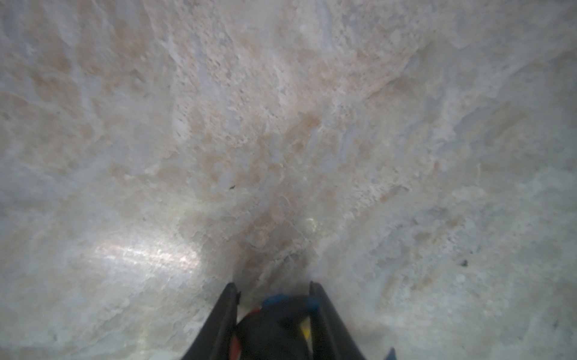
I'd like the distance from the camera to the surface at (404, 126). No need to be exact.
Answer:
approximately 0.09 meters
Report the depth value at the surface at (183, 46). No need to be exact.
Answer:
approximately 0.08 meters
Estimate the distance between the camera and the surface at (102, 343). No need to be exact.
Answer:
approximately 0.10 meters
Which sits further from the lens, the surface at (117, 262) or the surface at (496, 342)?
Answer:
the surface at (496, 342)
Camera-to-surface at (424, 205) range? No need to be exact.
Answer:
approximately 0.10 meters
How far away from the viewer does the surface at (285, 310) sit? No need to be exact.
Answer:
approximately 0.08 meters
